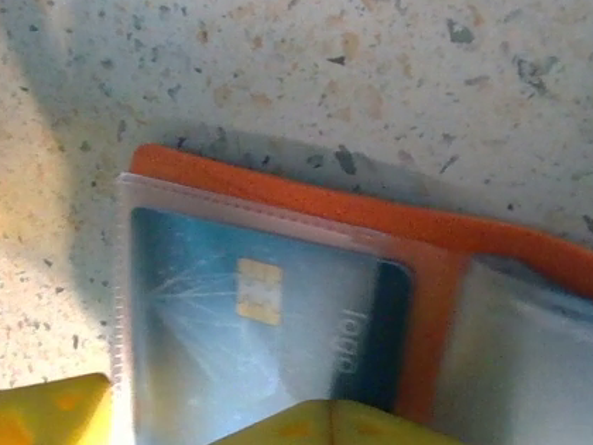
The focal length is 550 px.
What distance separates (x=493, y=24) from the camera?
74 millimetres

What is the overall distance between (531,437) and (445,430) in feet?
0.044

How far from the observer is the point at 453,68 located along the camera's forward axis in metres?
0.079

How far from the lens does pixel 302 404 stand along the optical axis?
8.7 cm

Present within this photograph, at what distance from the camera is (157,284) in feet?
0.377

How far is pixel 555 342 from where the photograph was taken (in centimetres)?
7.2

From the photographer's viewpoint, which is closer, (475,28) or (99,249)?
(475,28)

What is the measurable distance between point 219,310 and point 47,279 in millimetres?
67

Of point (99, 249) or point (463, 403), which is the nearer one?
point (463, 403)

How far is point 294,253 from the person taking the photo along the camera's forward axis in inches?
3.76

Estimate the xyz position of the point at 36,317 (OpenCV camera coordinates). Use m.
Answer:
(-0.072, 0.026, 0.157)

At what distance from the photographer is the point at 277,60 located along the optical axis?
0.095 m

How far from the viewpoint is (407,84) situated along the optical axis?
0.272ft

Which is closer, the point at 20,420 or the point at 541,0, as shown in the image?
the point at 541,0

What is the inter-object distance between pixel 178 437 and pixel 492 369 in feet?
0.237

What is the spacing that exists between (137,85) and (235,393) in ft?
0.213

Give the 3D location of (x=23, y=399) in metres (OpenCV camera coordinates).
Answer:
(-0.048, 0.031, 0.098)

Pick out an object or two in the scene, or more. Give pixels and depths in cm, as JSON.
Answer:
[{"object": "blue credit card", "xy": [253, 304], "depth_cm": 10.2}]
